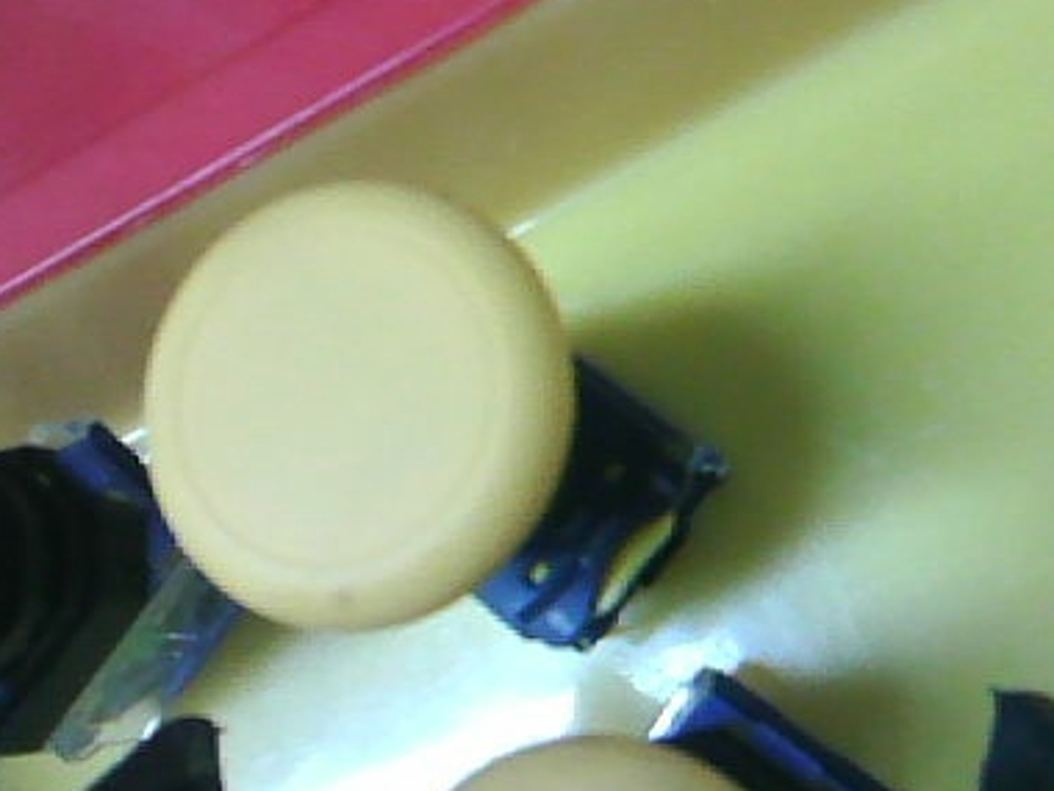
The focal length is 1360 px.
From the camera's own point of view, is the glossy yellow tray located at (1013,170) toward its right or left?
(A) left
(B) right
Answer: (B) right
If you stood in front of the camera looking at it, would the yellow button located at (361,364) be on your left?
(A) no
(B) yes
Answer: (A) no
